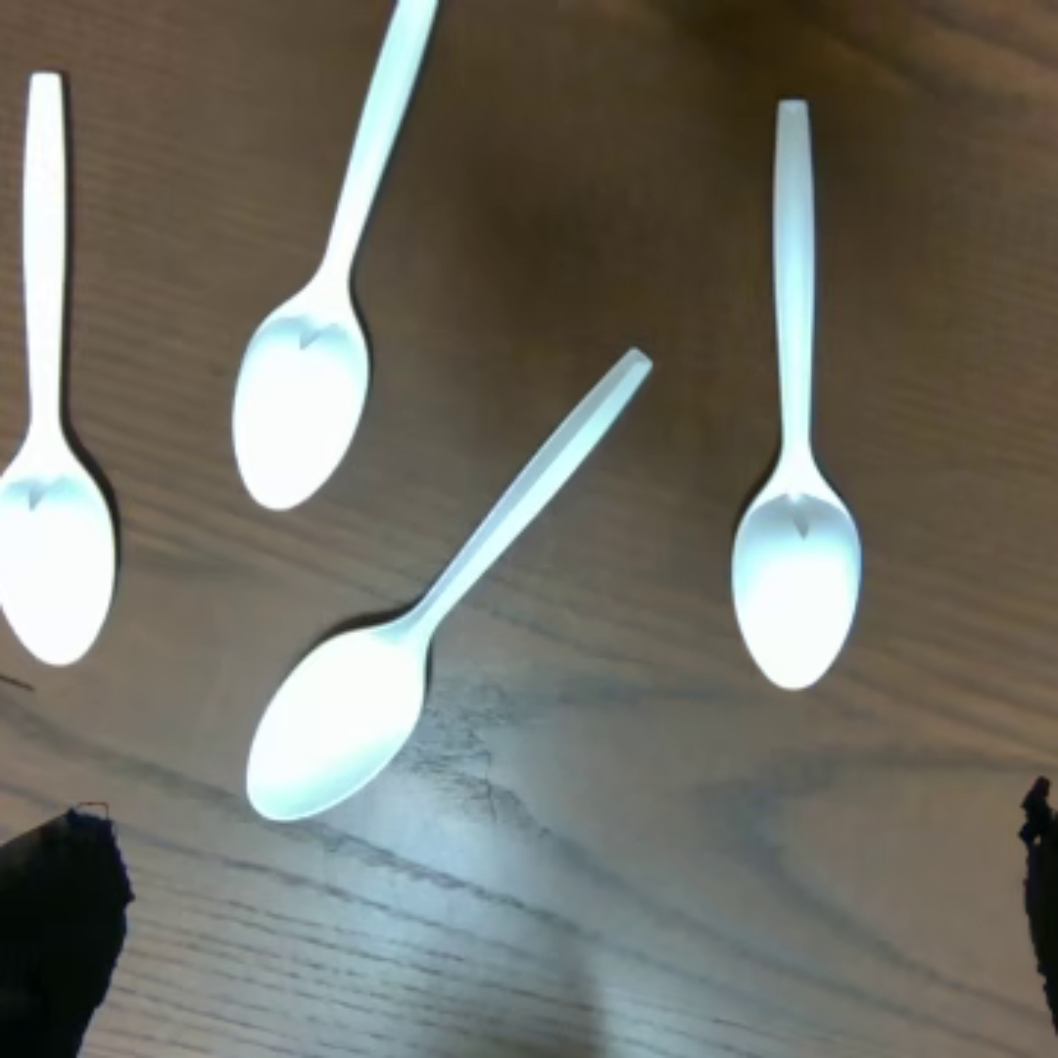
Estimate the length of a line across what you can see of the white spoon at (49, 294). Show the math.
True size ≈ 17.0 cm
Endpoints: (49, 74), (49, 662)
Apparent size = 662 - 74 = 588 px
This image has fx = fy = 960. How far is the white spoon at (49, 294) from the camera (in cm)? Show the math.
Distance = focal length * true size / apparent size = 960 * 17.0 / 588 = 27.8 cm
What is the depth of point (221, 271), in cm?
27.5
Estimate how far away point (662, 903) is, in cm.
28.8
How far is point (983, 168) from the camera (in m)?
0.276
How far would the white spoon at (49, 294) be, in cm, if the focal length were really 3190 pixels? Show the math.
Distance = focal length * true size / apparent size = 3190 * 17.0 / 588 = 92.2 cm
